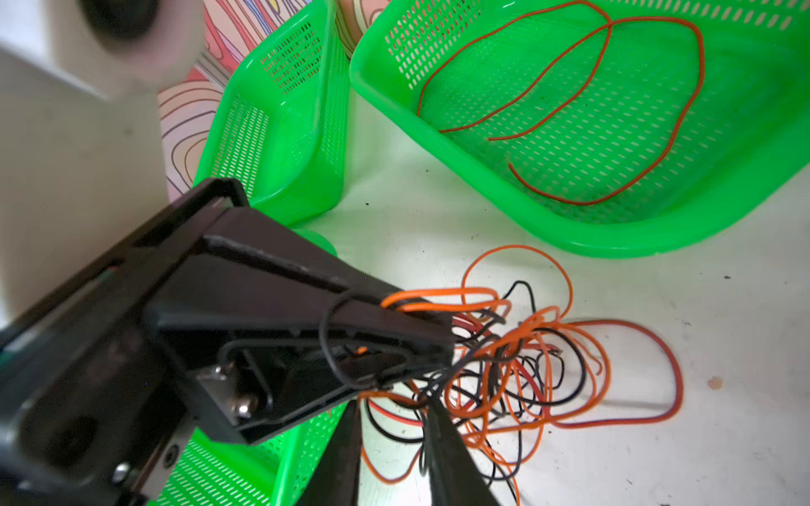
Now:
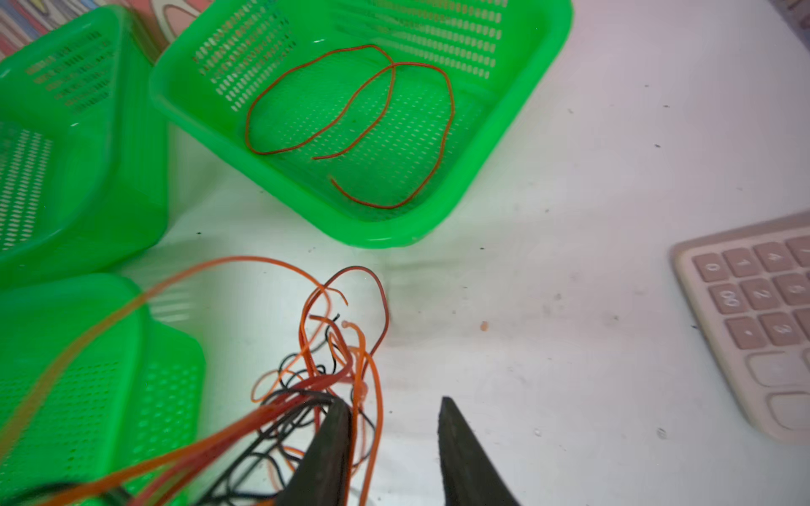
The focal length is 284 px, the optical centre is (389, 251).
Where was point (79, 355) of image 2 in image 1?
hidden
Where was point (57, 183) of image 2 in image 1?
[268, 150]
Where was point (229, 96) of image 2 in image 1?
[408, 74]
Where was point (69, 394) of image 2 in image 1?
hidden
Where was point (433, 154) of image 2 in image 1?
[656, 139]
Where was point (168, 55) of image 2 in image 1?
[366, 37]
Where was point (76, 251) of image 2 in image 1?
[285, 207]
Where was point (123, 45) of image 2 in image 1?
[330, 32]
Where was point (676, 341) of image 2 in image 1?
out of view
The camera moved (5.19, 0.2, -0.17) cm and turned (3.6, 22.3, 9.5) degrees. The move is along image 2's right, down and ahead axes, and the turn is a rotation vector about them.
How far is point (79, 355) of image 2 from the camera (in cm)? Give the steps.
Match in image 1: hidden, so can't triangulate
Depth ≈ 31.2 cm
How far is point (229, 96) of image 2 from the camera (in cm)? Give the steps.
Match in image 1: (408, 74)
Lens distortion: small, but non-square pixels can throw off triangulation
Depth ≈ 37.0 cm
